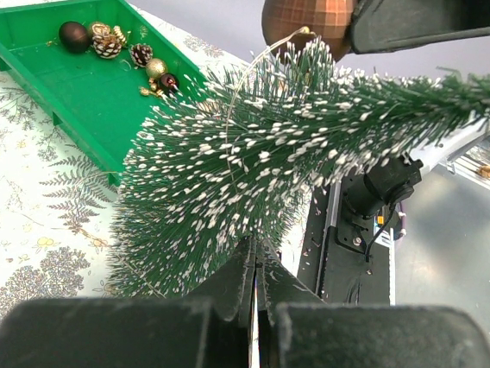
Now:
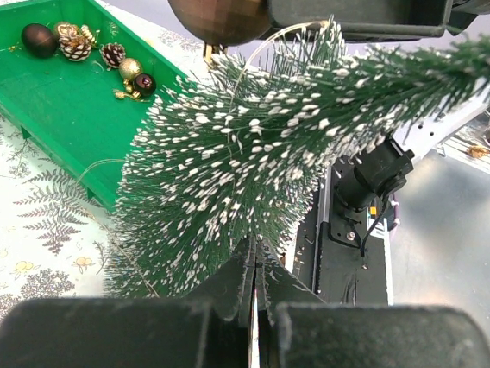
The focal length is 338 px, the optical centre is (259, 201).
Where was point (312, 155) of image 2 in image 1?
moved
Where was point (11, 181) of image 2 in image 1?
[39, 163]
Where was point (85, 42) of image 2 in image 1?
[117, 41]
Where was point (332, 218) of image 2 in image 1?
[340, 223]
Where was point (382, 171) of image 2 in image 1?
[391, 178]
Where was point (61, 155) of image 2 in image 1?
[88, 141]
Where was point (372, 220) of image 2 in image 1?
[378, 228]
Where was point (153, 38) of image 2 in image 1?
[179, 42]
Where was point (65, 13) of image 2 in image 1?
[100, 14]
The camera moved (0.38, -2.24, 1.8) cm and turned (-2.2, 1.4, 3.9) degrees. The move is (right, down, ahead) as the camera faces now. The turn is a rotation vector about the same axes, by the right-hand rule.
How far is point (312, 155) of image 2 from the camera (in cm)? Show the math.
In image 1: it moved, so can't triangulate
Depth by eye ≈ 13.3 cm
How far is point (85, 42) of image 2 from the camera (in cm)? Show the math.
In image 1: (117, 41)
Lens distortion: small
Corrected for the turn = (117, 41) rotated by (2.2, -1.4, -3.9) degrees = (93, 34)
Disparity in x = 93 - 85 = 8 px, too small to triangulate
Depth by eye ≈ 54.9 cm
